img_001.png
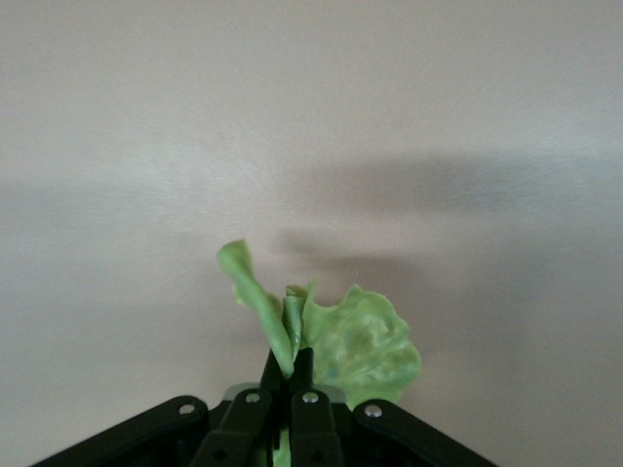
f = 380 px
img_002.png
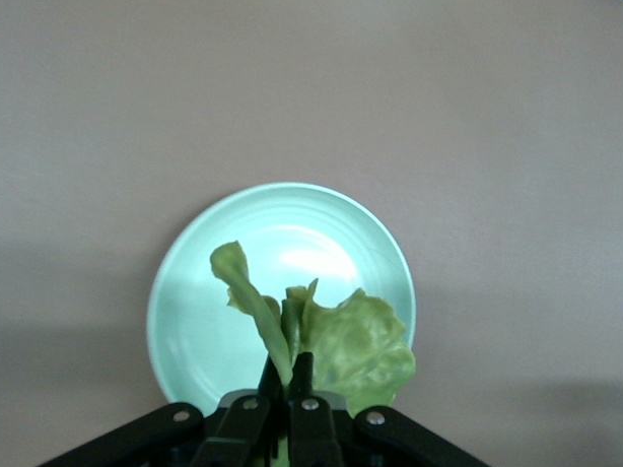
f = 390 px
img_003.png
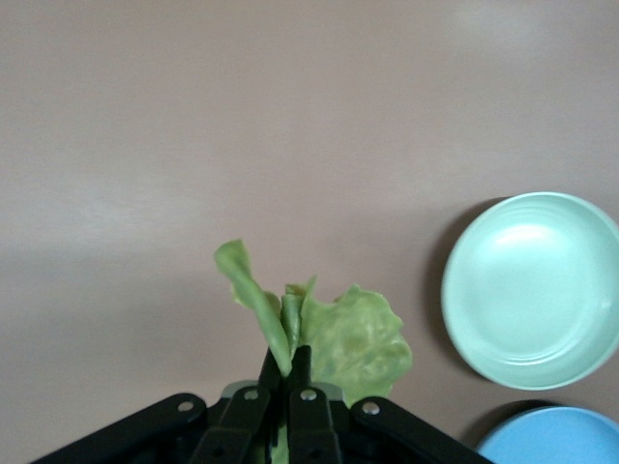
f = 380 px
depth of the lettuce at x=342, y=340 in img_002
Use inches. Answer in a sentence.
In camera coordinates, the lettuce at x=342, y=340 in img_002 has a depth of 6.0 in.
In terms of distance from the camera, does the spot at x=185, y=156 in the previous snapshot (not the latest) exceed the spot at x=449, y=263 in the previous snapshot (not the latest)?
nope
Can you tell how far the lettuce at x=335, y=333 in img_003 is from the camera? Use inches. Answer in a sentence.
The lettuce at x=335, y=333 in img_003 has a depth from the camera of 6.0 in.
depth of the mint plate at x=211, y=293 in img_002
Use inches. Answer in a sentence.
The depth of the mint plate at x=211, y=293 in img_002 is 11.2 in.
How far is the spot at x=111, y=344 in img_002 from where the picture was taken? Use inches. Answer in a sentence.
In camera coordinates, the spot at x=111, y=344 in img_002 has a depth of 10.6 in.
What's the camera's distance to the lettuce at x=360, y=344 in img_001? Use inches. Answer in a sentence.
The distance between the lens and the lettuce at x=360, y=344 in img_001 is 6.6 in.
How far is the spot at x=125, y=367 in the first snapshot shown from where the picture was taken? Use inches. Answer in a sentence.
The depth of the spot at x=125, y=367 in the first snapshot shown is 8.3 in.
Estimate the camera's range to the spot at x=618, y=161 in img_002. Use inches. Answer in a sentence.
The camera sees the spot at x=618, y=161 in img_002 at a depth of 16.0 in.
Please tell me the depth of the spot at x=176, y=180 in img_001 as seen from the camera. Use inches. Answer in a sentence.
The spot at x=176, y=180 in img_001 has a depth from the camera of 7.6 in.
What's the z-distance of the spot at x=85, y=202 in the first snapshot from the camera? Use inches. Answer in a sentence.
The photo places the spot at x=85, y=202 in the first snapshot at a depth of 7.7 in.
